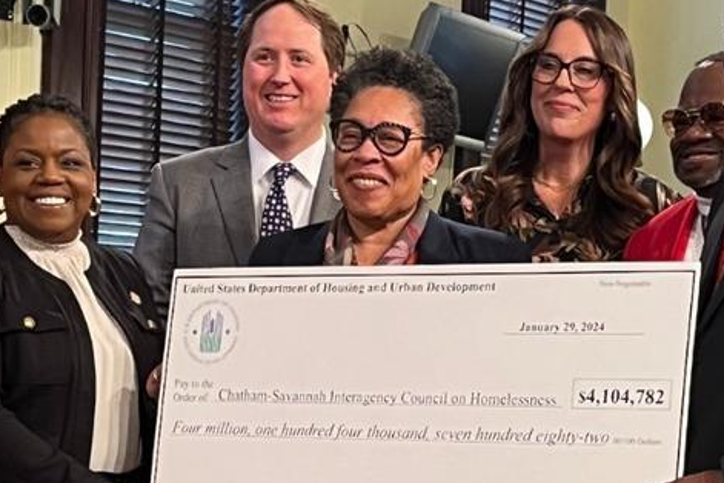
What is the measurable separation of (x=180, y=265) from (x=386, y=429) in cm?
84

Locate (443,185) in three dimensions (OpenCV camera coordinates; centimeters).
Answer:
(36, -25, 664)

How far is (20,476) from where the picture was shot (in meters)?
2.48

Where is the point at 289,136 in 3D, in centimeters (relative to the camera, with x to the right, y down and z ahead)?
(-15, -21, 306)

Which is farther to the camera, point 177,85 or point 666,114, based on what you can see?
point 177,85

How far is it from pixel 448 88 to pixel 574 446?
67 centimetres

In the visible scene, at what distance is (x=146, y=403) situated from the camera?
2.71 meters

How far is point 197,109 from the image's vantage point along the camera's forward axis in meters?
5.47

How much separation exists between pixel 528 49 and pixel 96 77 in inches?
84.4

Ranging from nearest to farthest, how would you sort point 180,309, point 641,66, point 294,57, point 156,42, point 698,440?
1. point 698,440
2. point 180,309
3. point 294,57
4. point 156,42
5. point 641,66

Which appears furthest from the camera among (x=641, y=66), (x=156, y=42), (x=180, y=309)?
(x=641, y=66)

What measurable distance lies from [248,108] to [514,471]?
1.18m

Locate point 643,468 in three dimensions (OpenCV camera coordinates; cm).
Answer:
(39, 32, 212)

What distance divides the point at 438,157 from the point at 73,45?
236 centimetres

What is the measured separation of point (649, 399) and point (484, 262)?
1.42ft

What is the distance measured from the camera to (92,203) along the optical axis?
2.77m

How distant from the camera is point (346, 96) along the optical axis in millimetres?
2501

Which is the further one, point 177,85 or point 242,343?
point 177,85

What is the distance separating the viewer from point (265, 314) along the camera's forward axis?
8.00ft

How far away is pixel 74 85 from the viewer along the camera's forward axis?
465 cm

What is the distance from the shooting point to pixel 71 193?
2.69 metres

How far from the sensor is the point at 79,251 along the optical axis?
2.75 meters
